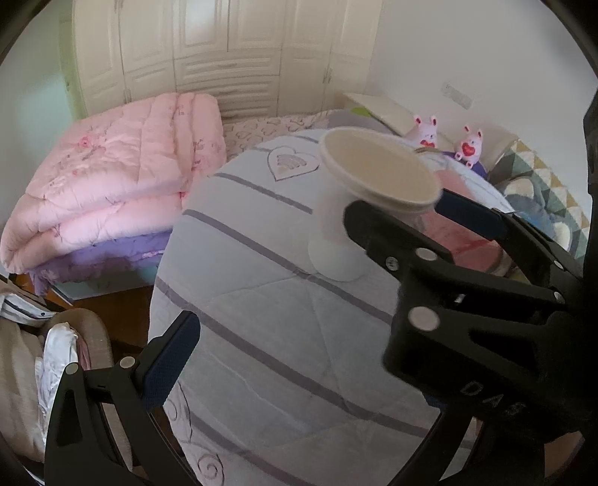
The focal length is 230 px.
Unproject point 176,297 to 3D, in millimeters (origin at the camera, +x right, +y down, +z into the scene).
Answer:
(-88, 39, 146)

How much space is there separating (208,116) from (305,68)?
1081 mm

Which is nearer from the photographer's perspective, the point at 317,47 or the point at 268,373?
the point at 268,373

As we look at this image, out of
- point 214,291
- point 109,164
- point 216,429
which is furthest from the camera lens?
point 109,164

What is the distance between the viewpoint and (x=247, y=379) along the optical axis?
4.60 inches

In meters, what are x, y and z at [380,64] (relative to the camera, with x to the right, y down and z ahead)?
(0.678, -1.465, 1.399)

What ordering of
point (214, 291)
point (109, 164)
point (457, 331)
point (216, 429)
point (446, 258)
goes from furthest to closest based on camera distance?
1. point (109, 164)
2. point (214, 291)
3. point (216, 429)
4. point (446, 258)
5. point (457, 331)

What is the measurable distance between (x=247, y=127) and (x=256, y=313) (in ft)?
4.38

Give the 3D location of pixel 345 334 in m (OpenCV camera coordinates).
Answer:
(0.031, 0.060, 0.143)

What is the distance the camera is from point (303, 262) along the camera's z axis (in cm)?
17.5

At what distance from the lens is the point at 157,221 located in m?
0.55

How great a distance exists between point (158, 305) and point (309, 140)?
0.27 metres

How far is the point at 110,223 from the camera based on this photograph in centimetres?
50.1

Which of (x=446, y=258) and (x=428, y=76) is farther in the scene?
(x=428, y=76)

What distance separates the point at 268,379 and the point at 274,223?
0.12m

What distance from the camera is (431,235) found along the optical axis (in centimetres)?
16.8

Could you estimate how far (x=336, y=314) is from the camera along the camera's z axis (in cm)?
15.1

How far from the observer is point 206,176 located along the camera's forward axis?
0.63m

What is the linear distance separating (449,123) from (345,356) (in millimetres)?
1513

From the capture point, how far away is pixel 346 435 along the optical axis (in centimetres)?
9.9

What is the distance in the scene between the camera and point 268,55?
1.27m

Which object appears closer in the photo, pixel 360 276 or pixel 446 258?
pixel 446 258

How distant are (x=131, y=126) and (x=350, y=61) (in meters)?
1.72
